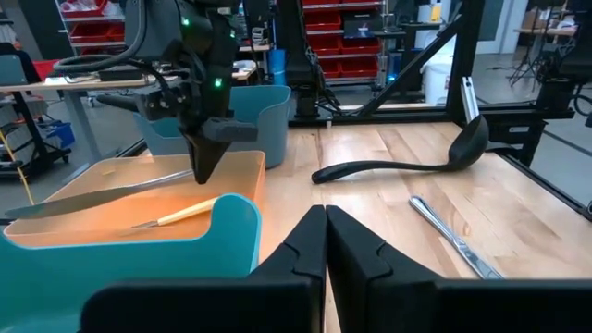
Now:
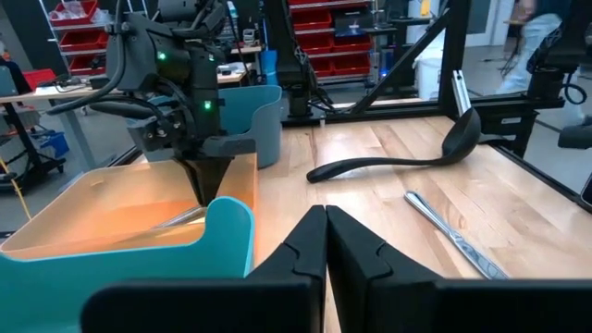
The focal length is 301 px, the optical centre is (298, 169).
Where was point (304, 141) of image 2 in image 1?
[310, 142]
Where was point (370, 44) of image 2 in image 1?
[378, 48]
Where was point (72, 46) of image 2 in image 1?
[82, 38]
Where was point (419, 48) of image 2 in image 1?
[429, 53]
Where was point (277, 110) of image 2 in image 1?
[284, 110]
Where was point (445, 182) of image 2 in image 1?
[450, 189]
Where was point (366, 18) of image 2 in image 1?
[376, 21]
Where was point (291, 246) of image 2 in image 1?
on the gripper
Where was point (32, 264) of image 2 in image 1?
[39, 252]
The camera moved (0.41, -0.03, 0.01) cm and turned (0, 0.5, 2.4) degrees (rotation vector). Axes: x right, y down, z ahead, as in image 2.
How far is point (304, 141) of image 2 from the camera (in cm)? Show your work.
Same point in image 1: (310, 142)
Lens distortion: small
Corrected for the turn = (310, 142) rotated by (0, -0.5, -2.4) degrees = (306, 142)
Disparity in x = 306 − 304 = 2 px, too small to triangulate
Depth ≈ 67.2 cm
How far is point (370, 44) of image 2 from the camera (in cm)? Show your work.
Same point in image 1: (378, 48)
Lens distortion: small
Corrected for the turn = (378, 48) rotated by (0, -0.5, -2.4) degrees = (370, 45)
Disparity in y = 45 − 44 = 1 px, too small to triangulate
Depth ≈ 456.0 cm
